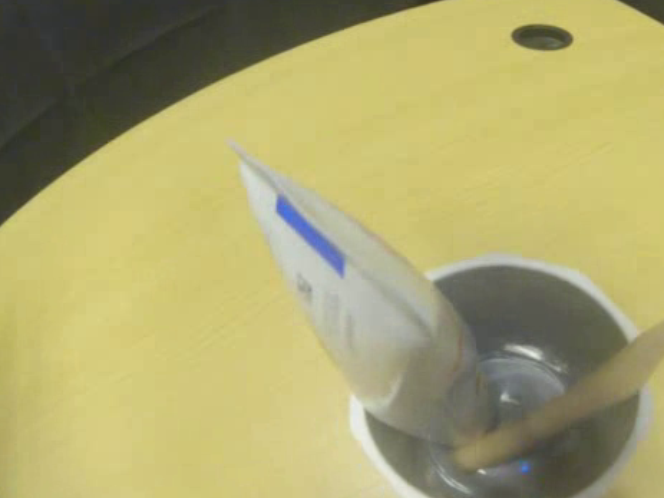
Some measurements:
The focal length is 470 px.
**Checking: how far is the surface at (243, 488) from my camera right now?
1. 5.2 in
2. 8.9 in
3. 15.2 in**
2. 8.9 in

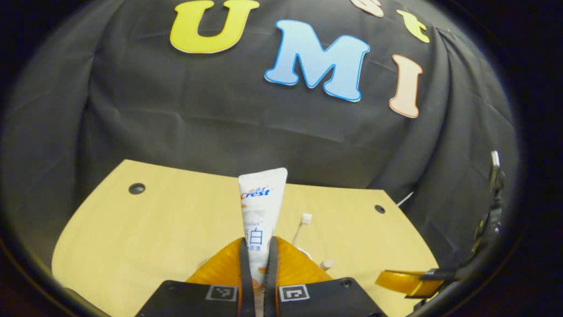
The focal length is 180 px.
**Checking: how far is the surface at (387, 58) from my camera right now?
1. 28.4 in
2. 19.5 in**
2. 19.5 in

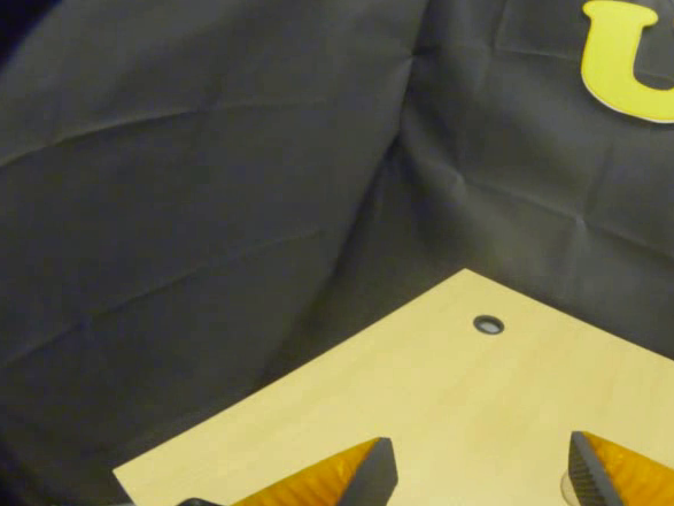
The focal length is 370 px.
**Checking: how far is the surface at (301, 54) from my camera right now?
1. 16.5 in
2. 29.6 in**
2. 29.6 in

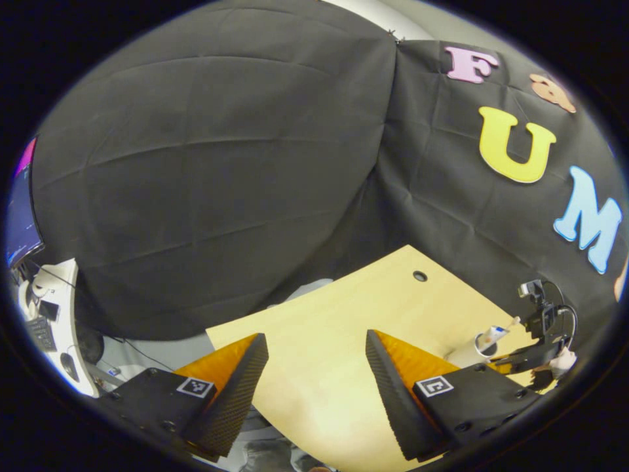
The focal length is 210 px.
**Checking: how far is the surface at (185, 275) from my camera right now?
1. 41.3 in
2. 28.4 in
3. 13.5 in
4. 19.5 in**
2. 28.4 in

